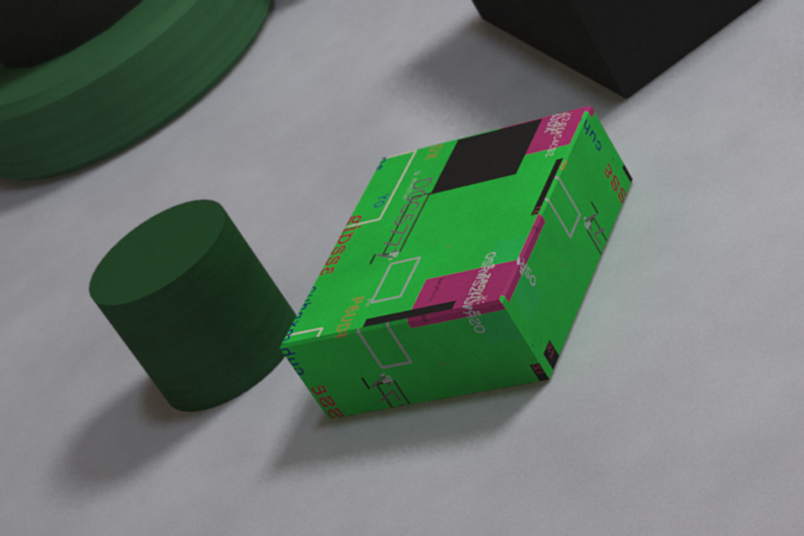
**Calculate the distance from the cylinder at <193, 305> to the box at <461, 266>.
[a] 9.1 cm
[b] 3.7 cm
[c] 5.8 cm**
[a]

**Estimate depth: the box at <461, 266>.
[a] 34.7 cm
[b] 61.6 cm
[c] 19.5 cm**
[b]

**Give the depth of the cylinder at <193, 305> relative to the camera.
[a] 36.2 cm
[b] 66.5 cm**
[b]

**please estimate depth for the point at <746, 202>
[a] 109.0 cm
[b] 190.0 cm
[c] 62.5 cm**
[c]

**I need the depth offset of the point at <166, 482> relative to the point at <734, 420>, please.
[a] 11.0 cm
[b] 20.2 cm**
[a]

**Who's farther from the camera here, the point at <496, 84> or the point at <301, 531>?
[a] the point at <496, 84>
[b] the point at <301, 531>**
[a]

**How far does the camera sit from the point at <512, 233>?
[a] 61.6 cm
[b] 41.5 cm**
[a]

